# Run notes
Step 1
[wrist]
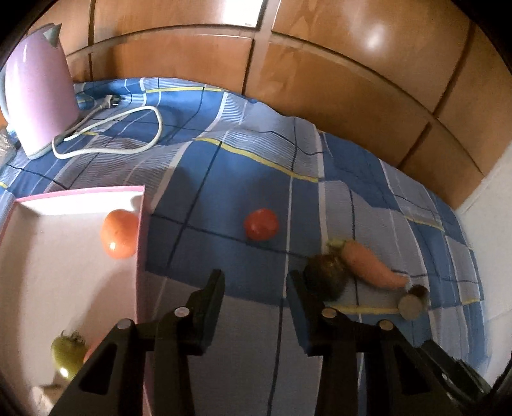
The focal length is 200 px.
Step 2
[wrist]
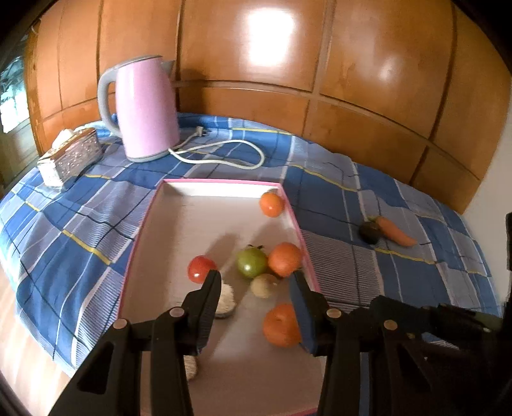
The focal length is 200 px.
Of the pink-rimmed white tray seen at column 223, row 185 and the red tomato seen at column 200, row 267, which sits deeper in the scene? The pink-rimmed white tray.
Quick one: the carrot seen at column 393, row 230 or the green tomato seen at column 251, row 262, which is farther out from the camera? The carrot.
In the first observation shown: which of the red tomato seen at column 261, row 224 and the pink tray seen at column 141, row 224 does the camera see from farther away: The red tomato.
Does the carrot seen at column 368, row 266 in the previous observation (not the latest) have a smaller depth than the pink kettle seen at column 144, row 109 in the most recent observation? Yes.
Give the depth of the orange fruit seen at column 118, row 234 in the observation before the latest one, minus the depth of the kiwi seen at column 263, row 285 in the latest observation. -6.8 cm.
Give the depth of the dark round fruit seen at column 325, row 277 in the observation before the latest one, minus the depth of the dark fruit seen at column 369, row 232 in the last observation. -12.6 cm.
